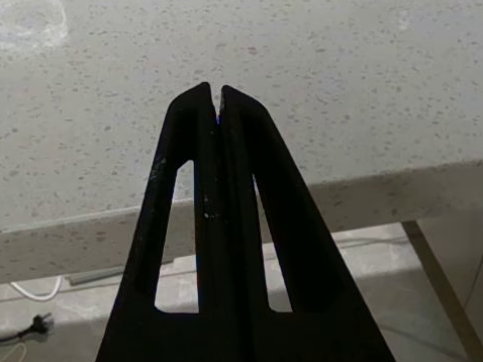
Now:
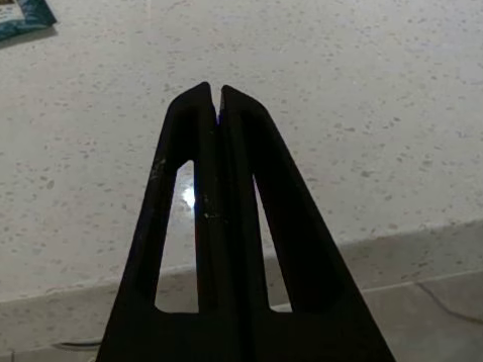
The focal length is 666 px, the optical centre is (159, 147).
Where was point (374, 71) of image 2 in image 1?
[27, 83]
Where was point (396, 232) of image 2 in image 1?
out of view
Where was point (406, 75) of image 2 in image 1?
[52, 87]
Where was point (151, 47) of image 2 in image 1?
out of view
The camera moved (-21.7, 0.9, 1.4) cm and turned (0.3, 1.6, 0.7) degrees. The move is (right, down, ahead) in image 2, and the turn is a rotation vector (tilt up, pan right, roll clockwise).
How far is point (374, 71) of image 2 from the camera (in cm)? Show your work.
Same point in image 1: (27, 83)
Lens distortion: small
With the camera's turn undone = (27, 83) rotated by (-0.3, -1.6, -0.7) degrees = (7, 88)
Parallax in x = 7 - 374 = -367 px
Pixels from centre = 7 - 159 = -152 px
Depth = (focal length * move right - pixels from centre * move ahead) / parallax = (666 * (-21.7) - (-152) * 1.4) / (-367) = (-14452.2 - (-212.8)) / (-367) = -14239.4 / (-367) = 38.8 cm
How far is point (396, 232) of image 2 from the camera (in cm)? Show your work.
Same point in image 1: out of view, so can't triangulate
Depth by eye ≈ 30.0 cm
